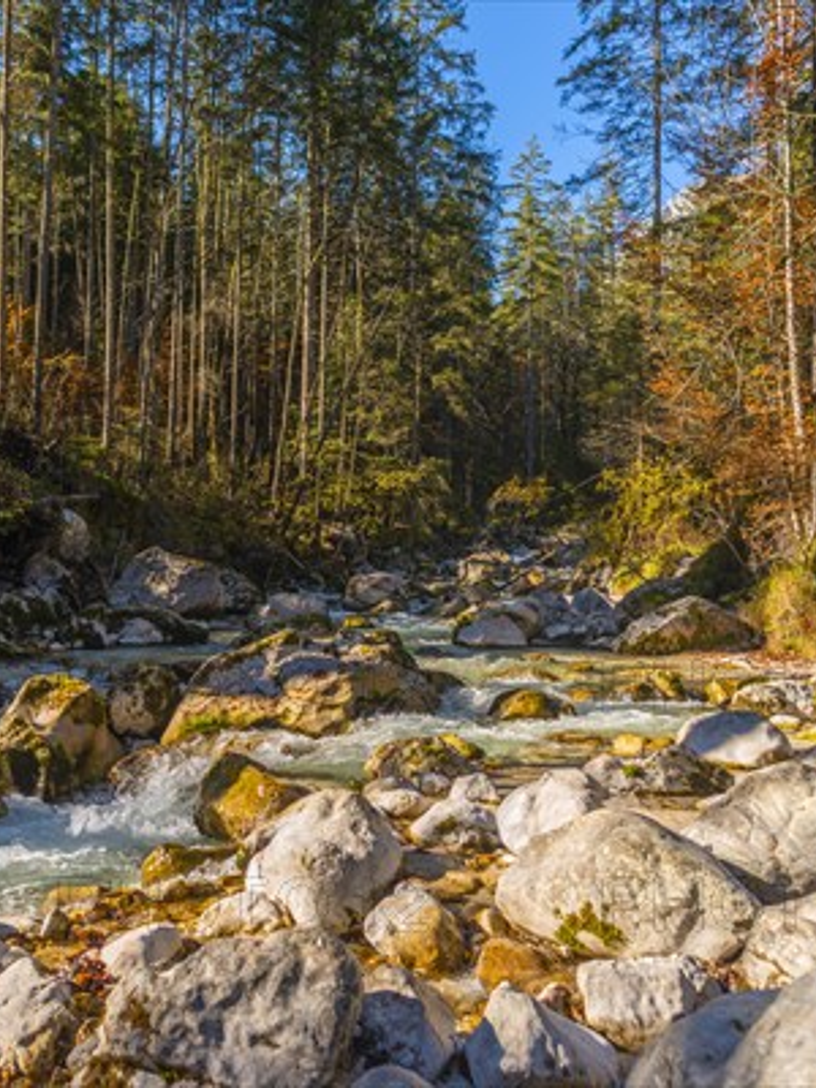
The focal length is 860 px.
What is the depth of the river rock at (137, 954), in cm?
370.1
